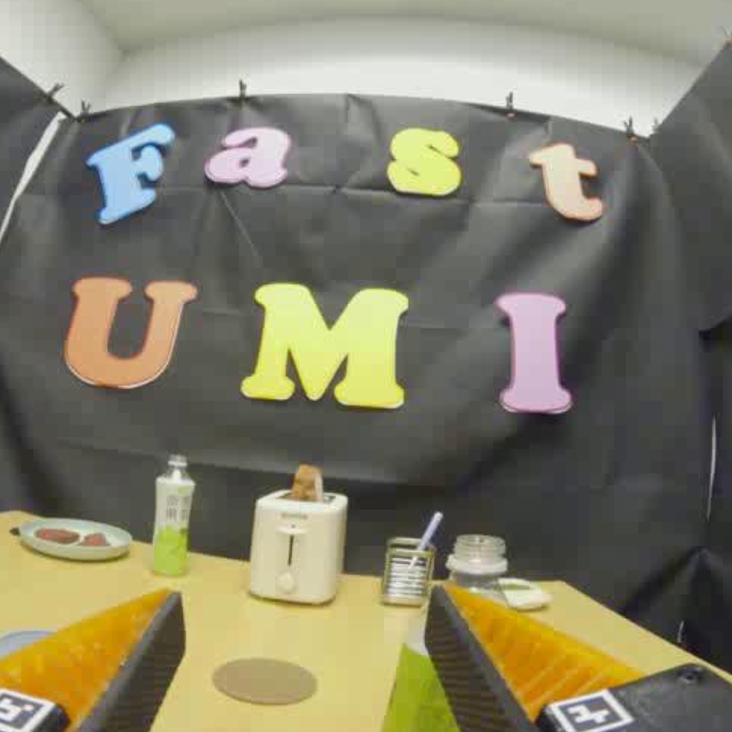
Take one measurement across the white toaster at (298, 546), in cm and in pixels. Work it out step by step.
Real span ~ 13.0 cm
Edges: (252, 544), (344, 549)
Span in pixels = sqrt((344 - 252)**2 + (549 - 544)**2) = 92 px
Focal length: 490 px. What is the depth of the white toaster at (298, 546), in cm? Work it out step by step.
Depth = focal length * real span / span in pixels = 490 * 13.0 / 92 = 69.2 cm
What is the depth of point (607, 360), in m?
0.917
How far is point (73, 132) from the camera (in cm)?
125.7
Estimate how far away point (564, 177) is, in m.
1.013
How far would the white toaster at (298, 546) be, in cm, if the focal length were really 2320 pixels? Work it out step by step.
Depth = focal length * real span / span in pixels = 2320 * 13.0 / 92 = 327.8 cm
